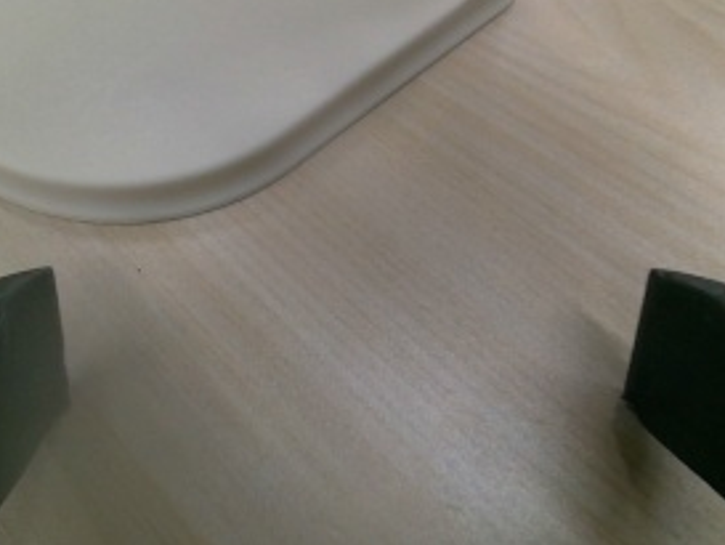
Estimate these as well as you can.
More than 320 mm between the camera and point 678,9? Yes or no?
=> No
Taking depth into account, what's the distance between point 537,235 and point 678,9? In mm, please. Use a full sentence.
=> The Euclidean distance from point 537,235 to point 678,9 measures 75 mm.
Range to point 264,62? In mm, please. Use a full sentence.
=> Point 264,62 sits 114 mm from the camera.
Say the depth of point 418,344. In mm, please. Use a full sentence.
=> From the viewpoint of this photo, point 418,344 is 104 mm away.
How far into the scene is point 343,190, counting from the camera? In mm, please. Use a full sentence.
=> From where the picture was taken, point 343,190 is about 115 mm away.
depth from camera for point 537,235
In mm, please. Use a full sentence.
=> The distance between the lens and point 537,235 is 115 mm.
